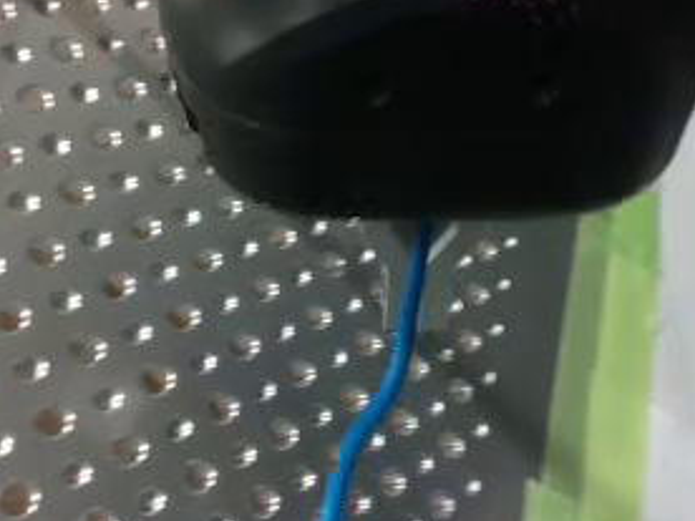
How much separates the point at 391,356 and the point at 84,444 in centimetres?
10.2

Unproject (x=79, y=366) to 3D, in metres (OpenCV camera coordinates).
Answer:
(-0.069, 0.027, 0.199)

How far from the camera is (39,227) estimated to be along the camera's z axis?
205mm

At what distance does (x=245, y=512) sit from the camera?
20.9 centimetres

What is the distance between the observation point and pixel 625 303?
1.081ft

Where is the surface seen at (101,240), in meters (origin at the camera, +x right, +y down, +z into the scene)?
(-0.068, -0.006, 0.213)

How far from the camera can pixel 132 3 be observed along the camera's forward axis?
24.4 centimetres

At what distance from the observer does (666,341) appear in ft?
1.105

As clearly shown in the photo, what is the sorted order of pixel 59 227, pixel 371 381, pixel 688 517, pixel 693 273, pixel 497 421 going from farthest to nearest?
pixel 693 273 > pixel 688 517 > pixel 497 421 > pixel 371 381 > pixel 59 227

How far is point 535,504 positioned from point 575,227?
0.122m

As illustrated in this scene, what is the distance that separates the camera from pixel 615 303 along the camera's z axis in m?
0.326

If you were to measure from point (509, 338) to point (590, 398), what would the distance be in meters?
0.044

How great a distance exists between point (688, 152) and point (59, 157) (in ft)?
1.047

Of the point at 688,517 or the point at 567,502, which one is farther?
the point at 688,517

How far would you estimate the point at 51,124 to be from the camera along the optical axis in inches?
8.52

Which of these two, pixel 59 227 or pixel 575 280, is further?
pixel 575 280

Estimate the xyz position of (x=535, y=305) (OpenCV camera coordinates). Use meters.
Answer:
(0.074, 0.018, 0.299)

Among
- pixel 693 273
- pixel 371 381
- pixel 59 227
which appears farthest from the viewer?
pixel 693 273

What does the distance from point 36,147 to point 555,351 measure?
19.8 centimetres

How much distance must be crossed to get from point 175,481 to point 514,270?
0.157 meters

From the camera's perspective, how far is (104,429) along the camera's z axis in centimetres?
19.7

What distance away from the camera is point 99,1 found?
23.8 centimetres

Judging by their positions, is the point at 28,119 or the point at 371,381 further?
the point at 371,381
